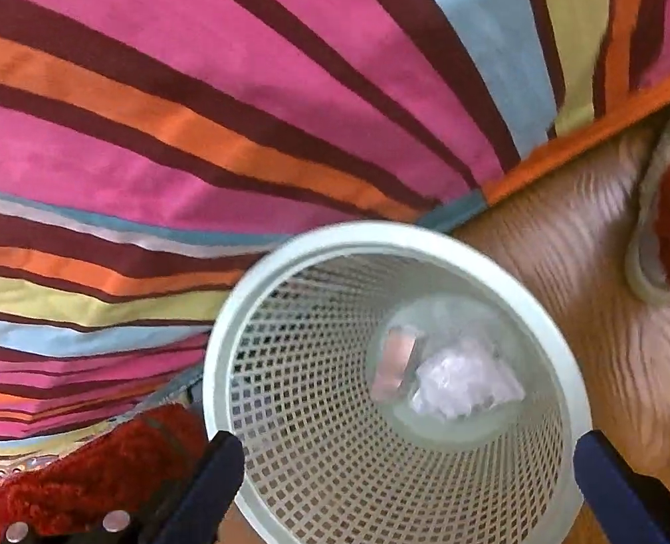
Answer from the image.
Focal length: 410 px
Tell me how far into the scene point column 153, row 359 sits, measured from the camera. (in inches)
The z-distance from the camera to point column 153, row 359 is 12.0 in.

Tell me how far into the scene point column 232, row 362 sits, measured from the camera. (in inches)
The z-distance from the camera to point column 232, row 362 is 10.7 in.

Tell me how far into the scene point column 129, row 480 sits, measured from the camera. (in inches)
The z-distance from the camera to point column 129, row 480 is 11.4 in.

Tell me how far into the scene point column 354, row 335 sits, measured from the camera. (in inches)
The z-distance from the camera to point column 354, row 335 is 15.4 in.

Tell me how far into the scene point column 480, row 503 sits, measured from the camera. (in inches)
The z-distance from the camera to point column 480, row 503 is 10.4 in.

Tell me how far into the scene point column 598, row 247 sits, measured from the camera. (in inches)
The z-distance from the camera to point column 598, row 247 is 13.4 in.

